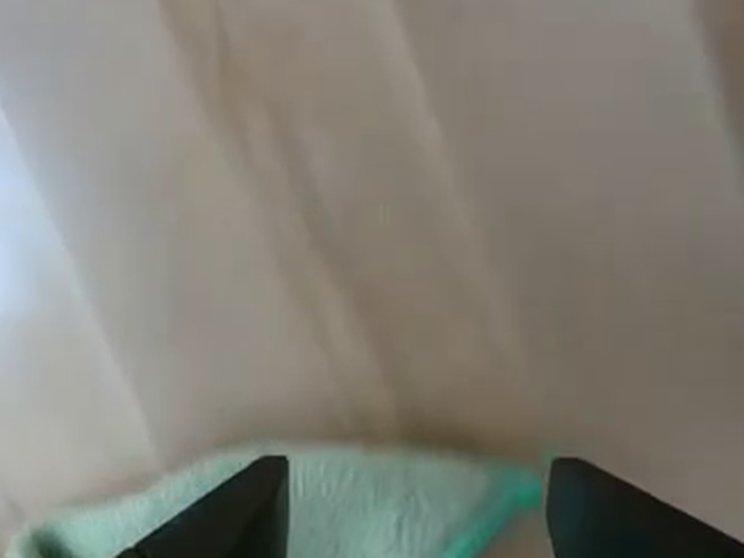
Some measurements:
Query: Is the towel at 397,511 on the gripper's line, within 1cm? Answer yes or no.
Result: no
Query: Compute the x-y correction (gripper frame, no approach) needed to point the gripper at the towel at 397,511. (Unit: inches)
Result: Move the gripper 0.2in left and 0.9in down.
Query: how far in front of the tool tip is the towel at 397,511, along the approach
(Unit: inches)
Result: Still 1.2in.
